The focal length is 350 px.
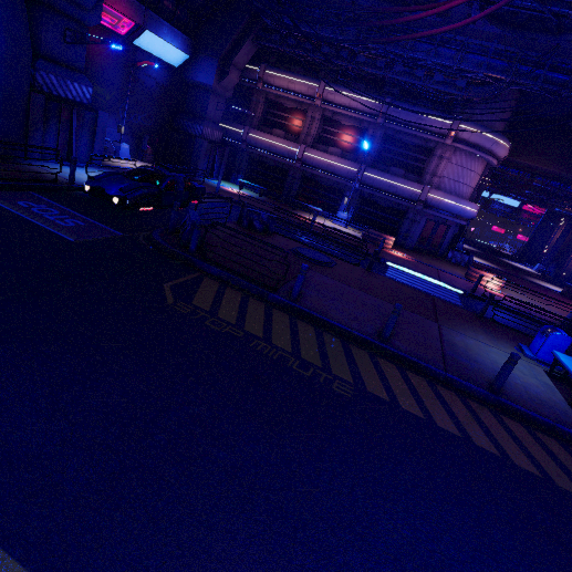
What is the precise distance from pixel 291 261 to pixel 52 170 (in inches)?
432

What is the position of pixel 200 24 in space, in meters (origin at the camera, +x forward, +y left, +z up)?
(24.65, 5.99, 18.34)

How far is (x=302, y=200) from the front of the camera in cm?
2976

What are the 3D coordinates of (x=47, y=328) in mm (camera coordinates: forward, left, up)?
(5930, 4049, -709)

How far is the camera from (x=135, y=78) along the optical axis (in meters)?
23.0

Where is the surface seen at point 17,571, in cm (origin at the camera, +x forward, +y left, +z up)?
(298, 228, -242)

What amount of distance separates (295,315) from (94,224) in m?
7.15

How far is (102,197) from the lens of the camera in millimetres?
12549

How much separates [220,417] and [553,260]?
53.7m

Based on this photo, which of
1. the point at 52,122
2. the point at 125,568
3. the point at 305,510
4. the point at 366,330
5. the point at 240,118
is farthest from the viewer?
the point at 240,118

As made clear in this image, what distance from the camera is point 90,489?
3780 millimetres

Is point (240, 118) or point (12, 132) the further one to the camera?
point (240, 118)

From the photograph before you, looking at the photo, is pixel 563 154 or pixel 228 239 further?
pixel 563 154

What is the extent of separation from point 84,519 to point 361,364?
6.14 metres

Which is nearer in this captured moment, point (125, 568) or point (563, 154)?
point (125, 568)

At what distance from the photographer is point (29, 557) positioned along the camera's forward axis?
3092mm

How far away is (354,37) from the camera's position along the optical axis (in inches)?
734

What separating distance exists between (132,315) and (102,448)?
328 centimetres

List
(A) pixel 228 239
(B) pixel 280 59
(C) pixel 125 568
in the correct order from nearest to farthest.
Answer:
(C) pixel 125 568, (A) pixel 228 239, (B) pixel 280 59

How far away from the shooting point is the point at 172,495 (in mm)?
4018

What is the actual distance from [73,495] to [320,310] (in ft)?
24.0

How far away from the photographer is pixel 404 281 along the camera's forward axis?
17730 millimetres

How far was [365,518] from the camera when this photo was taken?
458 centimetres
